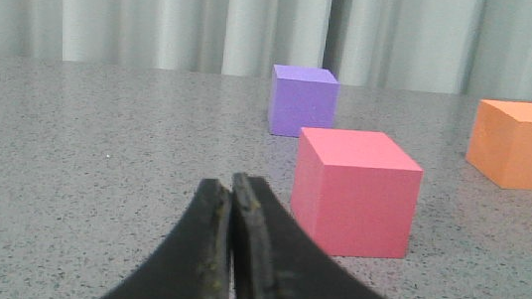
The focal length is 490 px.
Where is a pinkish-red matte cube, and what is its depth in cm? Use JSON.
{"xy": [355, 185], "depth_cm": 28.6}
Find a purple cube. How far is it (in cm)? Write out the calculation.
Pixel: (305, 91)
Endpoints: (270, 99), (335, 105)
Size in the image = √((335 - 270)² + (105 - 99)²) = 65 px
Physical size ≈ 6.3 cm
Distance from the camera = focal length × physical size / size in the image = 490 × 6.3 / 65 = 47.5 cm
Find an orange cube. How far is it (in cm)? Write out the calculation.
Pixel: (508, 143)
Endpoints: (505, 188), (510, 101)
Size in the image = √((510 - 505)² + (188 - 101)²) = 87 px
Physical size ≈ 8.0 cm
Distance from the camera = focal length × physical size / size in the image = 490 × 8.0 / 87 = 45.1 cm
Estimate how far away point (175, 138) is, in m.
0.454
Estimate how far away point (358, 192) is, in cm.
28.7
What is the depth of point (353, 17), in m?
0.706
